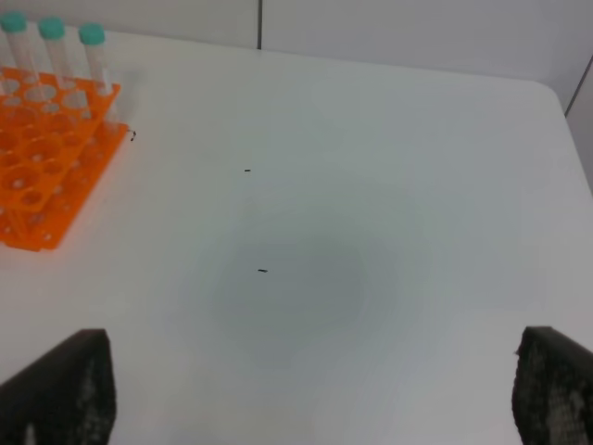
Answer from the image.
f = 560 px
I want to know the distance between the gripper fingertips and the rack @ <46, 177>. approx 393 millimetres
